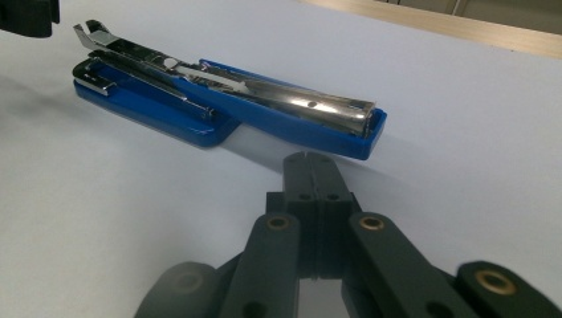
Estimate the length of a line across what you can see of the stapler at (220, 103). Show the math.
Physical span ≈ 4.6 cm
Opposite edges: (208, 146), (231, 68)
Span in pixels = √((231 − 208)² + (146 − 68)²) = 81 px
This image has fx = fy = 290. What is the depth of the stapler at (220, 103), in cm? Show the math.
Distance from the camera = focal length × physical span / span in pixels = 290 × 4.6 / 81 = 16.5 cm
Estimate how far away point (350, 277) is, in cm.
6.8
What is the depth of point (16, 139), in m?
0.180
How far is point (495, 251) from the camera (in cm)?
12.1
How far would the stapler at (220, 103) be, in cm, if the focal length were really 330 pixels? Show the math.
Distance from the camera = focal length × physical span / span in pixels = 330 × 4.6 / 81 = 18.7 cm
